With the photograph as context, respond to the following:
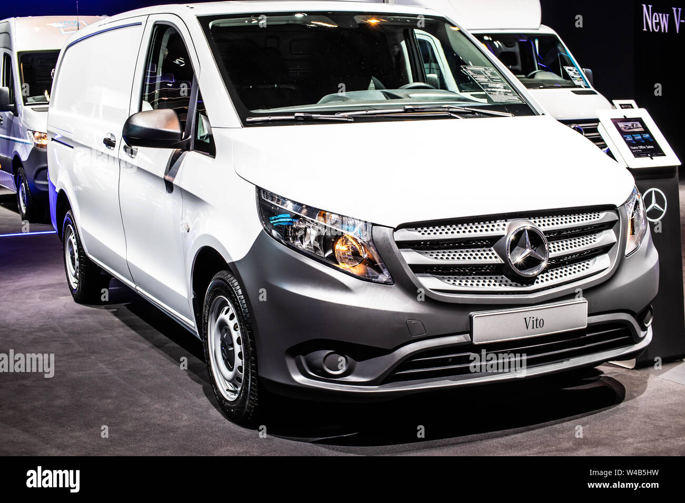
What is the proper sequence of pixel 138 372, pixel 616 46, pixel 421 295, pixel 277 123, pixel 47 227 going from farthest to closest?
pixel 616 46 > pixel 47 227 > pixel 138 372 > pixel 277 123 > pixel 421 295

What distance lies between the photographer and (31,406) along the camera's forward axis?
14.7ft

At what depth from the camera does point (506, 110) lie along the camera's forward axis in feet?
15.2

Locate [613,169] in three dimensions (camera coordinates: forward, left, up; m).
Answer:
(4.07, -1.22, 0.37)

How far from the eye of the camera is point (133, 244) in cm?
512

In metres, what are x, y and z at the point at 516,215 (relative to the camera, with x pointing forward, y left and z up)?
(3.60, -0.69, 0.14)

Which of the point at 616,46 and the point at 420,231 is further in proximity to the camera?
the point at 616,46

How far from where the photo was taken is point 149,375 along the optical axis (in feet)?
16.3

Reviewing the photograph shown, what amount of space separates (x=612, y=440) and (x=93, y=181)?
141 inches

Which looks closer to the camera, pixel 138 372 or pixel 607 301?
pixel 607 301

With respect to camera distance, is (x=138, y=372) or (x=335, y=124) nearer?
(x=335, y=124)

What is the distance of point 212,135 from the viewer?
13.6ft

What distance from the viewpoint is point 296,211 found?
11.7ft

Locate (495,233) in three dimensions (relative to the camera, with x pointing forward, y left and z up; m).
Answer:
(3.54, -0.60, 0.07)

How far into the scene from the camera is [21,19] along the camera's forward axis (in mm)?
11500

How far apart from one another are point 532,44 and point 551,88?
954mm

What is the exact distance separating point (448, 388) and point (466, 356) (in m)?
0.14

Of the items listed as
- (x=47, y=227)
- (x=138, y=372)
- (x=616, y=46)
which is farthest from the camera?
(x=616, y=46)

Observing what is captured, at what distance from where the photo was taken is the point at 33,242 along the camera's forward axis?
31.6 feet

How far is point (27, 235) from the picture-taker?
10.1m

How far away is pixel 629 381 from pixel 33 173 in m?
8.17

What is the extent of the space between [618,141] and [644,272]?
3.24ft

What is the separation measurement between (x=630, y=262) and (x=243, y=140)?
175cm
